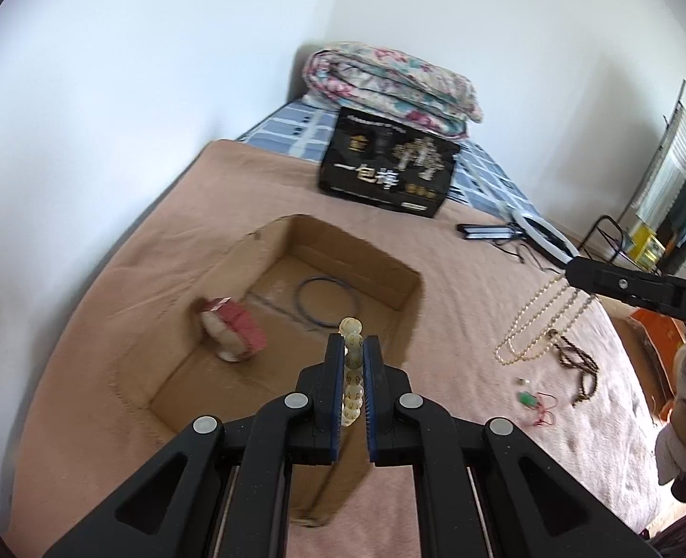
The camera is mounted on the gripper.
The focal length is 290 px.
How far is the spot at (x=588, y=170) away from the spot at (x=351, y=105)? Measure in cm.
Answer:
~176.2 centimeters
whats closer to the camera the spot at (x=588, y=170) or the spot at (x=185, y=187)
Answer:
the spot at (x=185, y=187)
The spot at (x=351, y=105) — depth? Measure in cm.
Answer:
~98.0 centimeters
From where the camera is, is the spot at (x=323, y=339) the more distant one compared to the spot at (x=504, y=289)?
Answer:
no
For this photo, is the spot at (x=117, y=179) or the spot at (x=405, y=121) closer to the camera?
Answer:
the spot at (x=117, y=179)
